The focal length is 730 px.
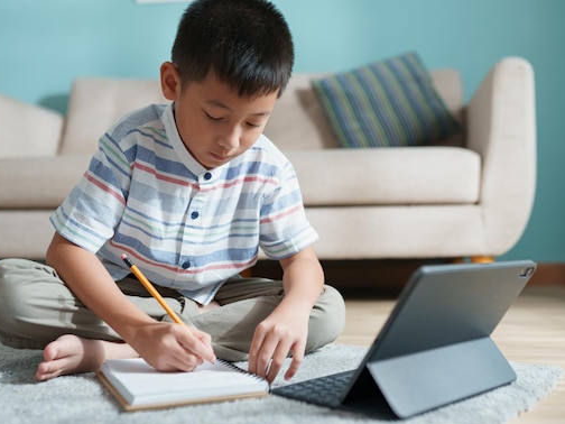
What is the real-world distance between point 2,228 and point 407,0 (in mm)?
1495

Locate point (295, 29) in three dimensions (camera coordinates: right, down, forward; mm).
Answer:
(45, -633, 2527)

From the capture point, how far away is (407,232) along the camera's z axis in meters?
1.83

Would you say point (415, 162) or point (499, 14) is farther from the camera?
point (499, 14)

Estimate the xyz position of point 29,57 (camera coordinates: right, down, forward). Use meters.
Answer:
(-0.90, -0.55, 2.62)

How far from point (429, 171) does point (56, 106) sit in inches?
57.3

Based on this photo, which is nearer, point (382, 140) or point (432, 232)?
point (432, 232)

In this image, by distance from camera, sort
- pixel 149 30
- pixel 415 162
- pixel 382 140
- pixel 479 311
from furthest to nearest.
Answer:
pixel 149 30
pixel 382 140
pixel 415 162
pixel 479 311

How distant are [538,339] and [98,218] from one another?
2.60ft

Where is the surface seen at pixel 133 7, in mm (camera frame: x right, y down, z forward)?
(-525, -723, 2585)

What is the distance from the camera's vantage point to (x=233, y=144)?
0.85 meters

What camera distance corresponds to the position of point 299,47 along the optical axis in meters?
2.53

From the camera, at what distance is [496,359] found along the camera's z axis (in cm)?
83

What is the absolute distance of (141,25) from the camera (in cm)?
259

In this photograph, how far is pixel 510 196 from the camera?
6.01 ft

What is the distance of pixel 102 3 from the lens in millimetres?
2596

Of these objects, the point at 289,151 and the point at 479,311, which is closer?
the point at 479,311

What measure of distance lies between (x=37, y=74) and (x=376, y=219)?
146 cm

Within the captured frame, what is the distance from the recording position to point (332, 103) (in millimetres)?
2239

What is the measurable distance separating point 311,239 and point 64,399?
413 millimetres

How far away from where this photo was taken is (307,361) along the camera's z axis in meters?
1.00

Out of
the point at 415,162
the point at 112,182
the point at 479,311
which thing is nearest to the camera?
the point at 479,311

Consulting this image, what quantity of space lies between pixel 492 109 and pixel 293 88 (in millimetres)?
749
